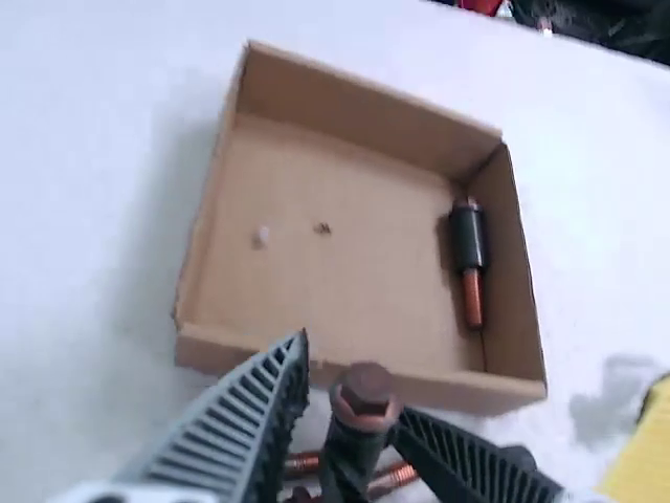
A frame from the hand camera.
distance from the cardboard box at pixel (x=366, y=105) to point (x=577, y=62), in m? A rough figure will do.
Roughly 0.27 m
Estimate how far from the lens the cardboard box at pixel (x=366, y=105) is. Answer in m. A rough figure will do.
Roughly 0.25 m
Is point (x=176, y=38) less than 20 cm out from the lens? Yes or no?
No
